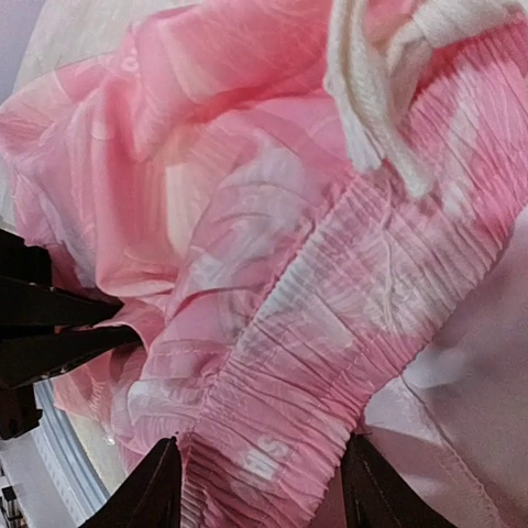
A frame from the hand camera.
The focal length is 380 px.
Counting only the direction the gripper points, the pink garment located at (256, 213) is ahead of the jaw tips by 3.0 centimeters.
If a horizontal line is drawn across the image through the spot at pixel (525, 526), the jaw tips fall above it.
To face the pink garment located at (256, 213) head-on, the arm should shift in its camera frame up.
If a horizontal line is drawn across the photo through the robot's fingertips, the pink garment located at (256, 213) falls above it.
